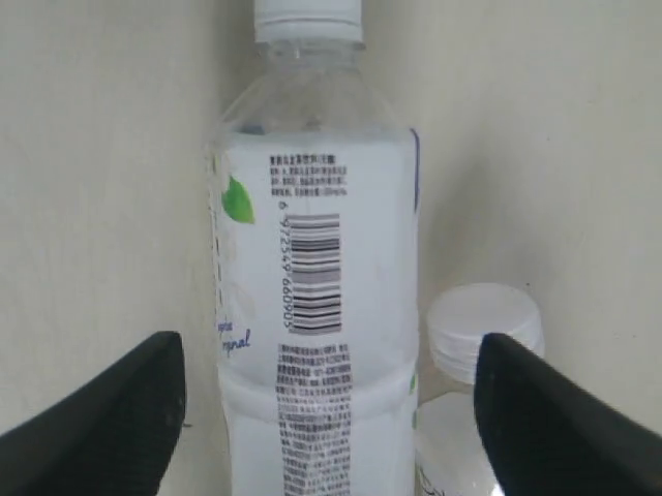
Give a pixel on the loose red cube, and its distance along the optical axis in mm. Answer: not in view
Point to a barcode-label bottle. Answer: column 311, row 311
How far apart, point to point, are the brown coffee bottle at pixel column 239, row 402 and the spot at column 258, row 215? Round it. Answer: no brown coffee bottle visible
